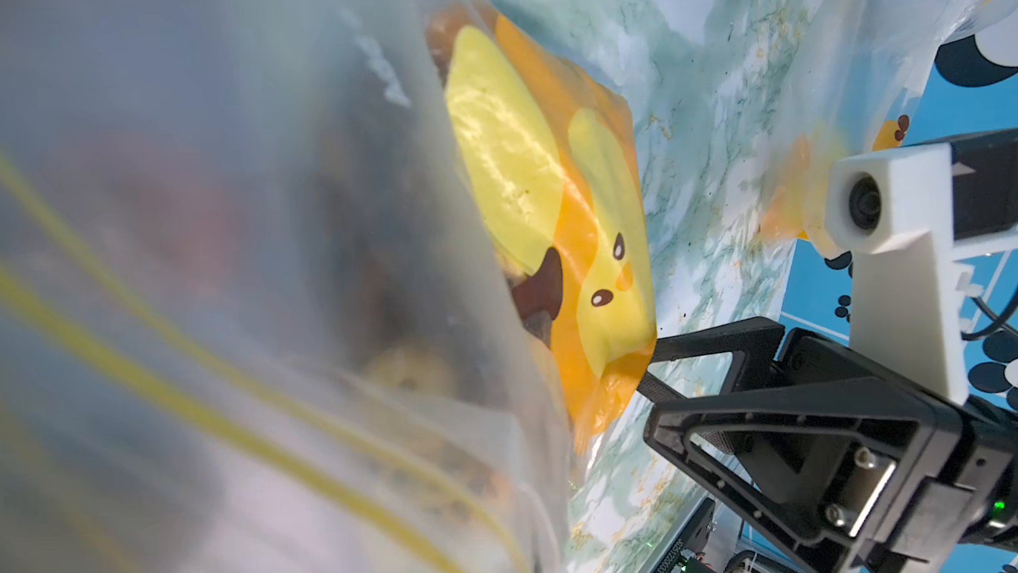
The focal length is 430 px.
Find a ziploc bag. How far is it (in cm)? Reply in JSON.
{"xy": [541, 123], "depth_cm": 10.4}
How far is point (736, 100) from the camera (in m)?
0.270
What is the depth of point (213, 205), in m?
0.080
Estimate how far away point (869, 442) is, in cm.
13.7
